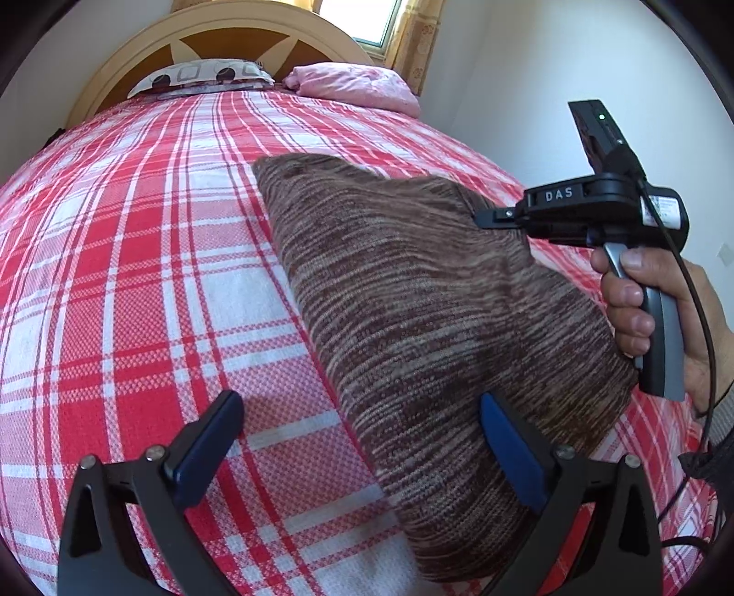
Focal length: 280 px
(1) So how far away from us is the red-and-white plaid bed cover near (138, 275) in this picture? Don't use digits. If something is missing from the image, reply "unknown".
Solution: One hundred thirty-eight millimetres
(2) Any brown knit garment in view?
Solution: Yes
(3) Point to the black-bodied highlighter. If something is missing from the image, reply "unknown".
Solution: unknown
